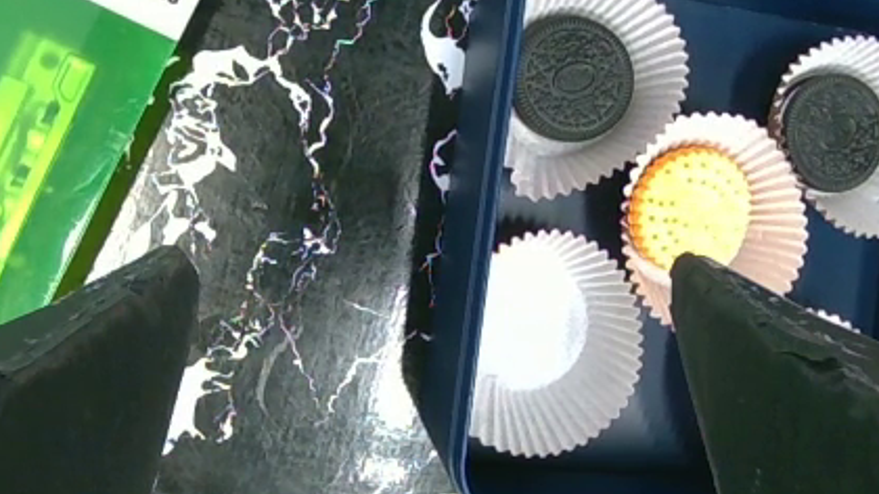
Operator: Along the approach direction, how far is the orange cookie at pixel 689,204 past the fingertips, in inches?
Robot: ~4.1 in.
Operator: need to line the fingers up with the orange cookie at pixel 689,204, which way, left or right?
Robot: Right.
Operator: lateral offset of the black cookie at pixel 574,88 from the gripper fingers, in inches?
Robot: Right: 1.8 in.
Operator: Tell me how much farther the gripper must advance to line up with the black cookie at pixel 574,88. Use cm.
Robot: ~12.9 cm.
